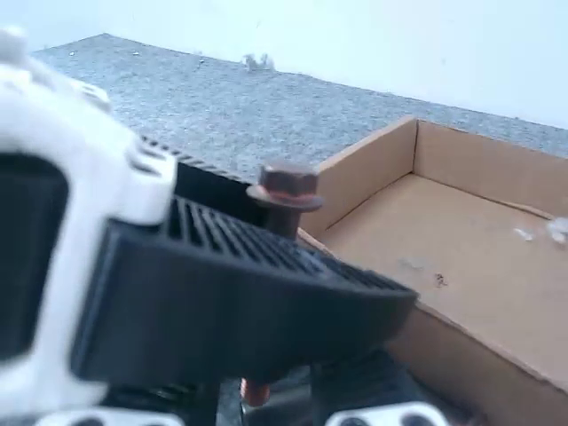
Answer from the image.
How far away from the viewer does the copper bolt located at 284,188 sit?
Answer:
0.114 m
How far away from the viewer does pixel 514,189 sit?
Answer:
0.289 m
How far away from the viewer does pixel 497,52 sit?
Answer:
0.433 m
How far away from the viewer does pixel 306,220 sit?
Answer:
0.240 m
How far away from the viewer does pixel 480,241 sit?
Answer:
0.259 m
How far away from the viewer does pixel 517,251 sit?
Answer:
0.253 m
